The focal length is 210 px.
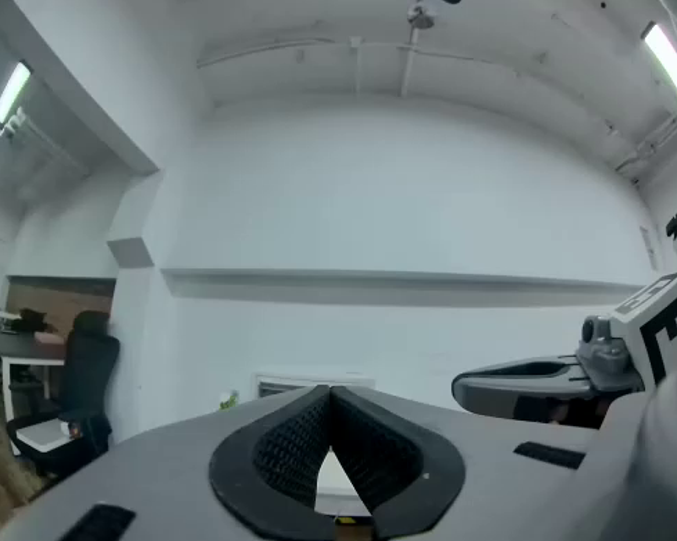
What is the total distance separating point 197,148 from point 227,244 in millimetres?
992

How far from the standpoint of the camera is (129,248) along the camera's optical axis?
0.945 metres

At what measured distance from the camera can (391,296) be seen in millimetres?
1127

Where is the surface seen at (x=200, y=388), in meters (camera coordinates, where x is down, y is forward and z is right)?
(0.687, 0.971, -0.808)

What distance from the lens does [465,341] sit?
3.425 ft

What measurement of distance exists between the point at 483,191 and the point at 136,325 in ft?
7.479

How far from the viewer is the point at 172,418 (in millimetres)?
901

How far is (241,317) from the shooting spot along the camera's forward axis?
3.601ft

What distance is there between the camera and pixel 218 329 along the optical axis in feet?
3.529

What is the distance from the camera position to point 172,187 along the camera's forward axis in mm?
1122

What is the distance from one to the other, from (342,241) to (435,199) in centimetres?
59.9

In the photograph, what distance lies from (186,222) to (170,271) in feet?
1.086

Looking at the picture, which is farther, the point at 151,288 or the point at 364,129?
the point at 364,129

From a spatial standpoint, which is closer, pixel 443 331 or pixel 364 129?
pixel 443 331

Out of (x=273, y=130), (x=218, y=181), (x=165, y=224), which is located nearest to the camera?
(x=165, y=224)

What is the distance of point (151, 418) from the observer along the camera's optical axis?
0.810 meters

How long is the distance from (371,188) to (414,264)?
1.616 feet

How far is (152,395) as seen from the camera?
865mm

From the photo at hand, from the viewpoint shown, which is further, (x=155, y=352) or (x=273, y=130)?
(x=273, y=130)

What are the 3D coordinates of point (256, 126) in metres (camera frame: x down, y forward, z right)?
(-1.104, 1.359, -0.598)

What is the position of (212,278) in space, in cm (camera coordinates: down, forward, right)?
(4.4, 116.9, -78.0)

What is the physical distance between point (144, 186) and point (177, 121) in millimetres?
570

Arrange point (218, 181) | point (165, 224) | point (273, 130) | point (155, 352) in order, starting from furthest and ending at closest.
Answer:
point (273, 130) → point (218, 181) → point (165, 224) → point (155, 352)
